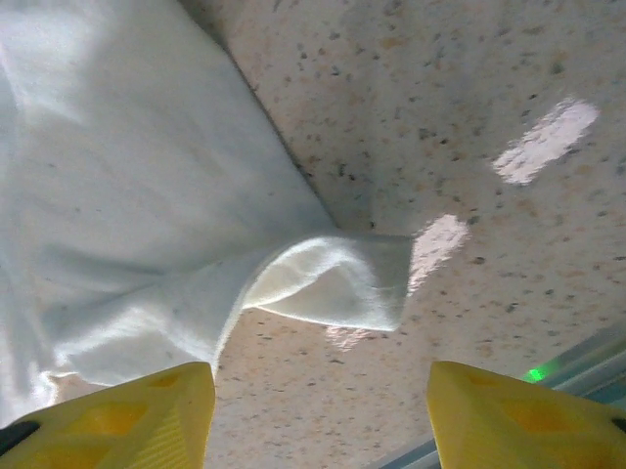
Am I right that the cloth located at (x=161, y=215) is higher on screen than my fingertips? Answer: Yes.
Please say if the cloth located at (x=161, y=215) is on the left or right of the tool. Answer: Left, as far as I can tell.
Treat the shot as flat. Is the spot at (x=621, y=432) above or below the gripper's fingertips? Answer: The spot at (x=621, y=432) appears below the gripper's fingertips in the shot.
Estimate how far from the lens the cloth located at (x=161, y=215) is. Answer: I'd say 148 mm.
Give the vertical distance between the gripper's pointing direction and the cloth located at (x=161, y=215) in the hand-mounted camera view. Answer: Offset is 15 mm up.
